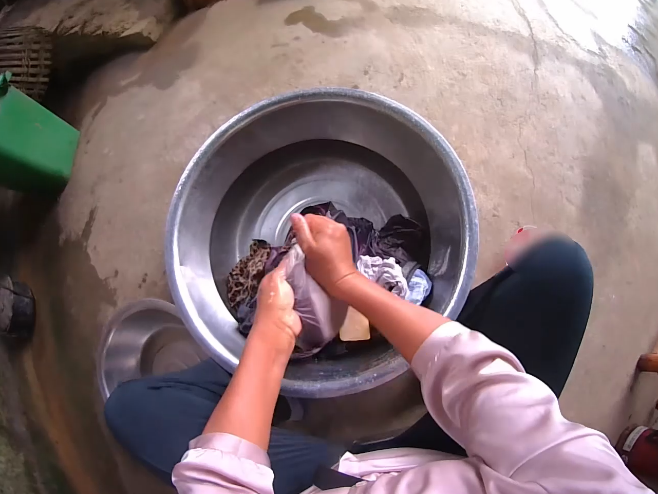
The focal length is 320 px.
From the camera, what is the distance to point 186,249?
2.206 feet

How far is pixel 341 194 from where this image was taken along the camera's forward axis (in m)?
0.78

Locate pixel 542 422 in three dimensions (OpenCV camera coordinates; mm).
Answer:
(184, 153, 195)

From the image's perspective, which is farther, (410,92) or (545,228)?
(410,92)

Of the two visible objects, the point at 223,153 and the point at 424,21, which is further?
the point at 424,21

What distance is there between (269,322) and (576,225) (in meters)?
0.87

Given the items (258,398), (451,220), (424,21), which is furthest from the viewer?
(424,21)

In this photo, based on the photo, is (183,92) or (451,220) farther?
(183,92)

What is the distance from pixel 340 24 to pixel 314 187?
2.351 feet

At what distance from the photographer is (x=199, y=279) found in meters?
0.68

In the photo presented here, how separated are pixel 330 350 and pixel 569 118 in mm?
1052

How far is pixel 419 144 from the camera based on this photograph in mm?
626

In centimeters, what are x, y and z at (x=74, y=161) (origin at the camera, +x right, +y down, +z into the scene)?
(-110.9, -36.6, 101.3)

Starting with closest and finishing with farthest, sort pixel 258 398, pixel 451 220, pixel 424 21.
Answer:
pixel 258 398 → pixel 451 220 → pixel 424 21

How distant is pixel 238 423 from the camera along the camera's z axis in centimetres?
31.0

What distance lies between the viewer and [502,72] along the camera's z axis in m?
0.84

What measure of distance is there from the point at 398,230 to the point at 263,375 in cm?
48.6

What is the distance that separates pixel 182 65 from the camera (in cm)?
102.9

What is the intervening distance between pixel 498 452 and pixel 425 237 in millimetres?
550

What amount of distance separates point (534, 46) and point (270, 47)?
1029 millimetres

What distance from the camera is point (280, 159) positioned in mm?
820

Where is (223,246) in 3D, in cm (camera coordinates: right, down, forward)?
(-27.3, 0.0, 78.8)

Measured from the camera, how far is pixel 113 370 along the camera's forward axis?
70.2cm
